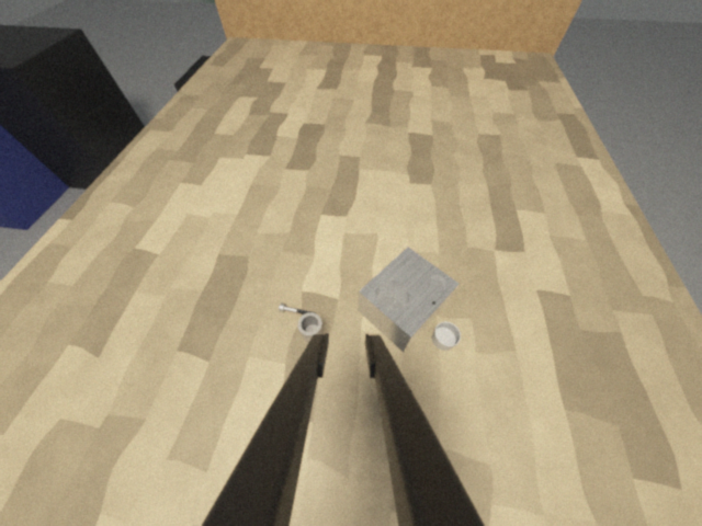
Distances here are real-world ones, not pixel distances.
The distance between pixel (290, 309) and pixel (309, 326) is 4.0 centimetres.
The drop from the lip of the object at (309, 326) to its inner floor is 3.4 centimetres.
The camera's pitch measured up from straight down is 33°.
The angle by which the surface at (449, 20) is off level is 90°.
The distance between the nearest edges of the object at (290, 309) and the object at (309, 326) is 0.7 centimetres.
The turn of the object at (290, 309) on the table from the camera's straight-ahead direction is 77°.
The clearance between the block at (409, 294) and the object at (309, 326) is 6.0 centimetres.
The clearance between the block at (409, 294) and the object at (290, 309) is 6.4 centimetres.
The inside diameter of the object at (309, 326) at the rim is 2.4 centimetres.
